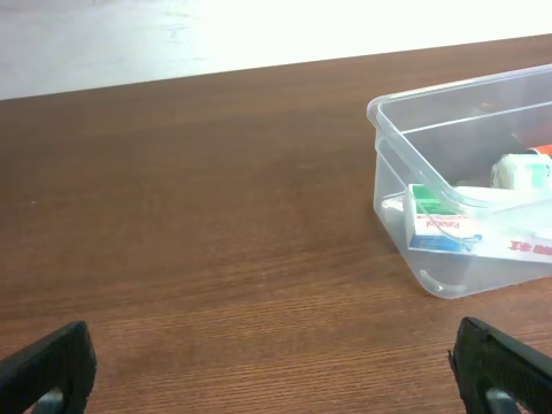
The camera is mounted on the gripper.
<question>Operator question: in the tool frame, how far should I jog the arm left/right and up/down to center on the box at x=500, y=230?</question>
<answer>right: 140 mm; down: 43 mm</answer>
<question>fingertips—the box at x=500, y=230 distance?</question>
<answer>197 mm</answer>
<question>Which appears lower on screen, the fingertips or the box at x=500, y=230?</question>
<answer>the fingertips</answer>
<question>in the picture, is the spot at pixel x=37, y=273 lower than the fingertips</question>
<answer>no</answer>
